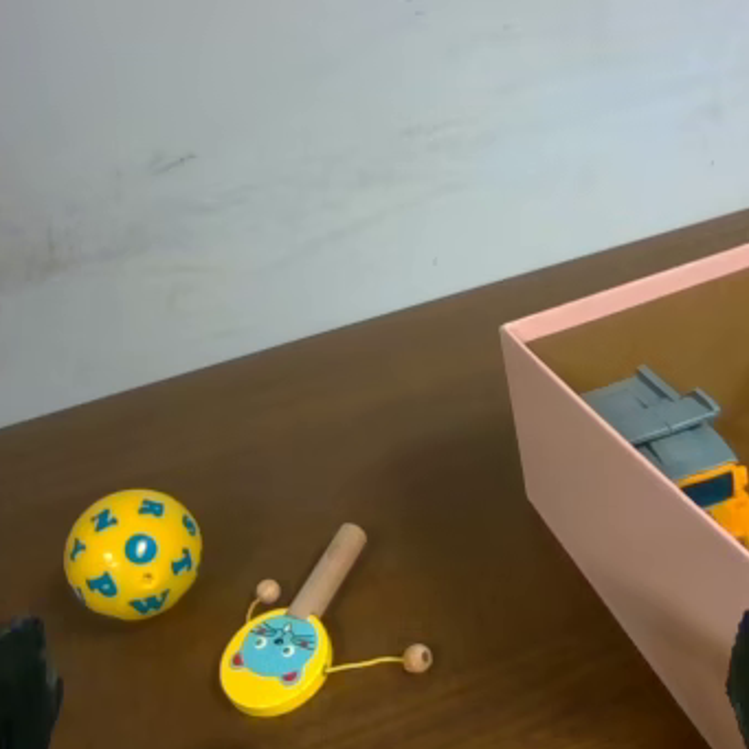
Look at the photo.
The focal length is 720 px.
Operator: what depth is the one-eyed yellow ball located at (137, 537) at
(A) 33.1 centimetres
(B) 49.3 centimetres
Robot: A
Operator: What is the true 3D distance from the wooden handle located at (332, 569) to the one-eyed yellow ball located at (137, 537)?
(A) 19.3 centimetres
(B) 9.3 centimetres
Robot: B
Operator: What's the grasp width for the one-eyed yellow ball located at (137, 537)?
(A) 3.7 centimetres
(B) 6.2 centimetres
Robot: B
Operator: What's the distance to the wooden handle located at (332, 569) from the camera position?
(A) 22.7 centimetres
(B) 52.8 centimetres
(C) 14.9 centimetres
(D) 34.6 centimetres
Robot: D
